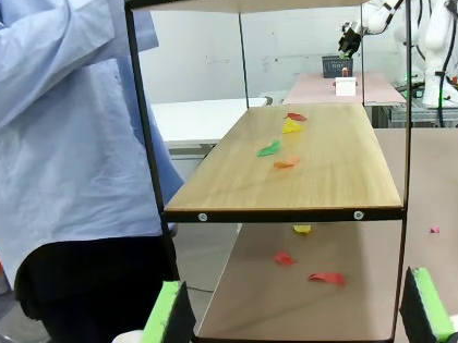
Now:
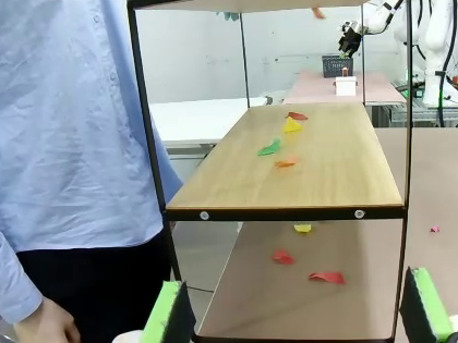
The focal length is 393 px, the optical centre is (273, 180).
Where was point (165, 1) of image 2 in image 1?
[162, 2]
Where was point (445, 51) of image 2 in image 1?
[445, 51]
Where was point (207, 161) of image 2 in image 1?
[206, 162]
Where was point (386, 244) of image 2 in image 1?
[386, 245]
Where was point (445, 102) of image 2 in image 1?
[445, 103]
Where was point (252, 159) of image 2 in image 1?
[251, 160]
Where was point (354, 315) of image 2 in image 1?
[354, 316]
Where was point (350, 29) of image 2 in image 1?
[350, 30]
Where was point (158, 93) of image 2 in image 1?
[159, 93]
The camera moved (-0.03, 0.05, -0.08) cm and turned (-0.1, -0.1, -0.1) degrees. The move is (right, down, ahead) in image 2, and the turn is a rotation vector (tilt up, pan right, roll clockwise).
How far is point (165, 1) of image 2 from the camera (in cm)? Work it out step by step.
Same point in image 1: (162, 2)
Lens distortion: too large to triangulate
Depth ≈ 26.0 cm
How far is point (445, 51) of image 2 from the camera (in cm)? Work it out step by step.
Same point in image 1: (445, 51)
Lens distortion: too large to triangulate
Depth ≈ 176.3 cm
